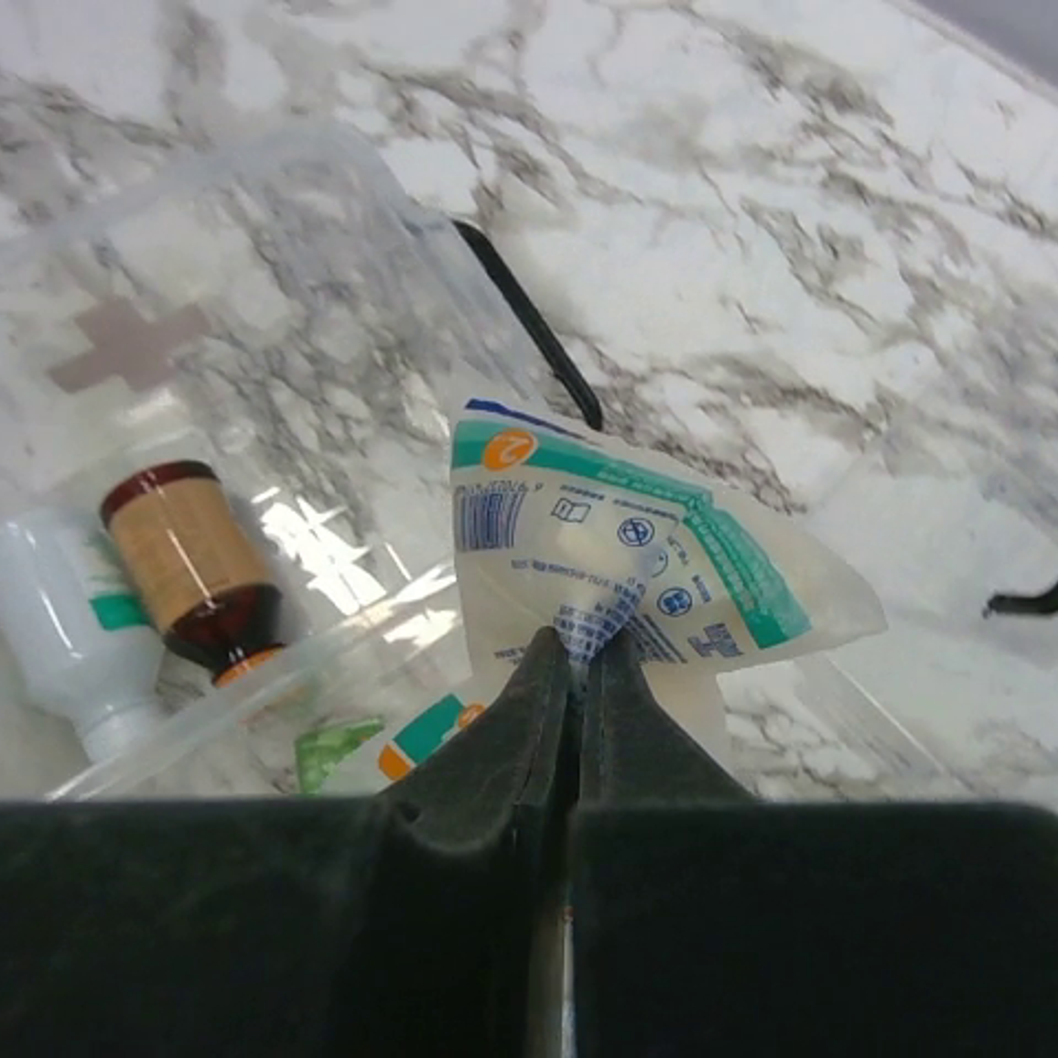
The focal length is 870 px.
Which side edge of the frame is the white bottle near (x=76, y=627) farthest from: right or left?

Right

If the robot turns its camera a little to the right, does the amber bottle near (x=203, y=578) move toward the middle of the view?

No

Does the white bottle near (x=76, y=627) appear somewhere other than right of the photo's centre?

Yes

